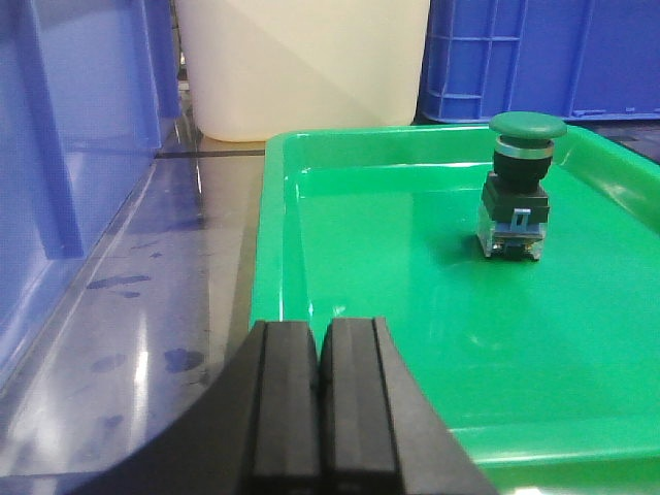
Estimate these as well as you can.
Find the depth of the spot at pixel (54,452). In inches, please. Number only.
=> 7.0
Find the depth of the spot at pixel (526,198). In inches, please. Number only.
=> 10.6
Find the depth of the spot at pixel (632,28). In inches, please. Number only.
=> 19.5
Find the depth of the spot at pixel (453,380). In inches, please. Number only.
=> 8.2
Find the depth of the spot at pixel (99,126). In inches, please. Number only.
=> 12.4
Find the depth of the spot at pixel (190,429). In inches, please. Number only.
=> 2.8
